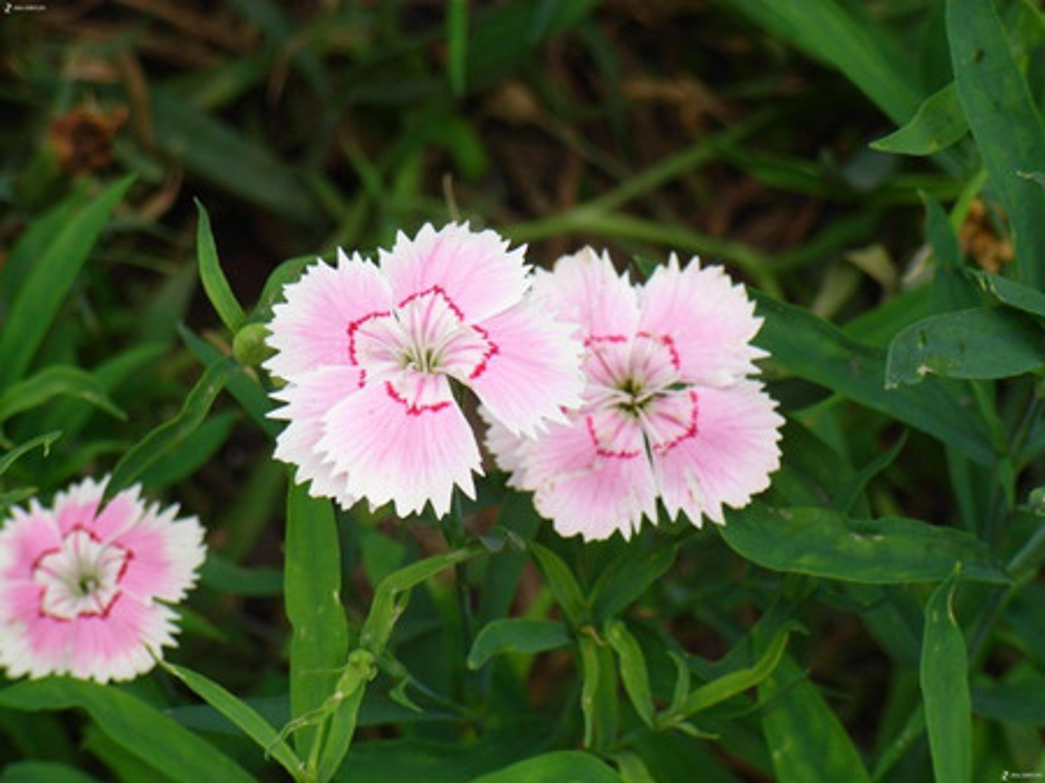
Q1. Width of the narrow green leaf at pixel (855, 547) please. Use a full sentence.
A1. The estimated width of the narrow green leaf at pixel (855, 547) is 7 mm.

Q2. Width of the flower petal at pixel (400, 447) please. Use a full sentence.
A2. The estimated width of the flower petal at pixel (400, 447) is 19 mm.

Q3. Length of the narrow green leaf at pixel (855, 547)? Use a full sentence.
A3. Measured along its longest side, the narrow green leaf at pixel (855, 547) is about 37 mm.

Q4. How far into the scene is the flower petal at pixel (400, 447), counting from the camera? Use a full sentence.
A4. From where the picture was taken, the flower petal at pixel (400, 447) is about 259 mm away.

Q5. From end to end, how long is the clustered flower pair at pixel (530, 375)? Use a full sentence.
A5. Along its longest axis, the clustered flower pair at pixel (530, 375) measures 61 mm.

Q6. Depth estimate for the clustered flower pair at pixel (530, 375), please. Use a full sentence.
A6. Relative to the camera, the clustered flower pair at pixel (530, 375) sits at a depth of 262 mm.

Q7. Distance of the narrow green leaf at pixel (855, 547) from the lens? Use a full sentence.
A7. The narrow green leaf at pixel (855, 547) is at a depth of 285 mm.

